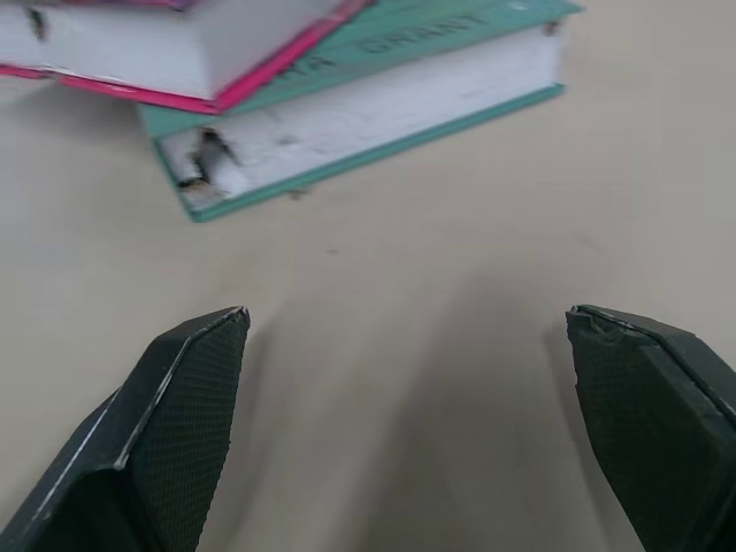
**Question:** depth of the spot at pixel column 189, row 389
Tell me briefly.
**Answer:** From the lens, the spot at pixel column 189, row 389 is about 7.0 centimeters away.

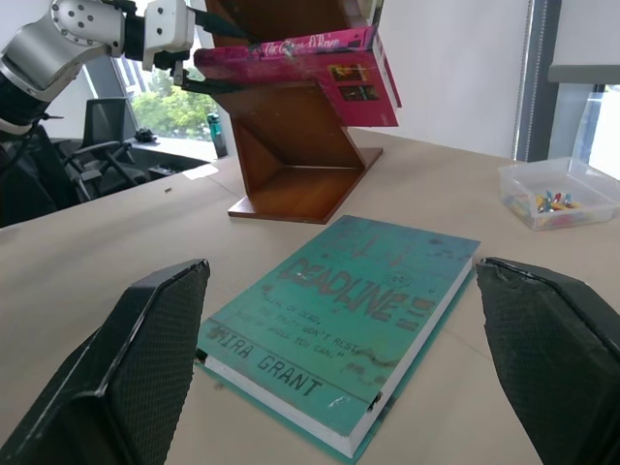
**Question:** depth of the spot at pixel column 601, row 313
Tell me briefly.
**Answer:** From the lens, the spot at pixel column 601, row 313 is about 6.7 centimeters away.

